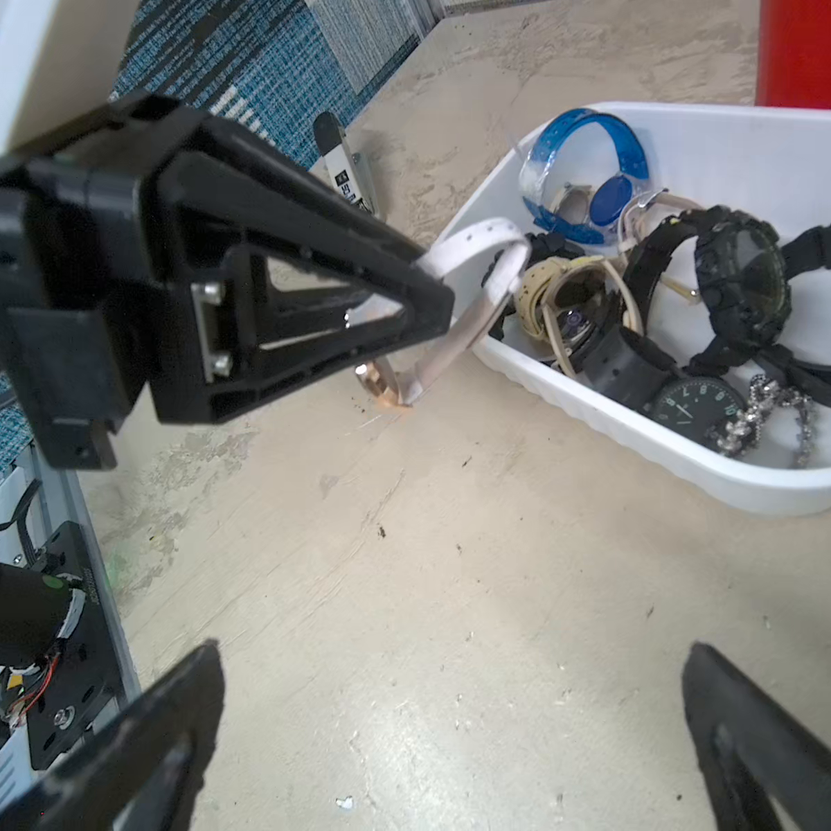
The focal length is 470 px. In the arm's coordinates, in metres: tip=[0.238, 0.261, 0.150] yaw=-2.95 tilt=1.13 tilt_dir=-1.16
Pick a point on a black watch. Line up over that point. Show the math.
Black watch: at (634, 373)
Spot straight below the gripper: (595, 725)
Gap right in the image ≈ 0.049 m
Gap up in the image ≈ 0.110 m
Image right, in the arm's axes = (cos(yaw), sin(yaw)) = (cos(-2.95), sin(-2.95)) = (-0.982, -0.190)
Image up, in the arm's axes = (-sin(yaw), cos(yaw)) = (0.190, -0.982)
Move = gap right * image right + gap up * image up = 0.049 * (-0.982, -0.190) + 0.110 * (0.190, -0.982) = (-0.027, -0.117) m
Target = tip + move = (0.238, 0.261) + (-0.027, -0.117) = (0.211, 0.144) m
Length of the move = sqrt((-0.027)^2 + (-0.117)^2) = 0.120 m
Already lined up (within 0.02 m)? 0.120 >= 0.02, so no
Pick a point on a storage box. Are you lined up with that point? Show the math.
Storage box: at (805, 168)
Spot straight below the gripper: (595, 725)
Gap right in the image ≈ 0.147 m
Gap up in the image ≈ 0.209 m
Image right, in the arm's axes = (cos(yaw), sin(yaw)) = (cos(-2.95), sin(-2.95)) = (-0.982, -0.190)
Image up, in the arm's axes = (-sin(yaw), cos(yaw)) = (0.190, -0.982)
Move = gap right * image right + gap up * image up = 0.147 * (-0.982, -0.190) + 0.209 * (0.190, -0.982) = (-0.105, -0.233) m
Target = tip + move = (0.238, 0.261) + (-0.105, -0.233) = (0.133, 0.028) m
Length of the move = sqrt((-0.105)^2 + (-0.233)^2) = 0.256 m
Lined up (within 0.02 m)? 0.256 >= 0.02, so no
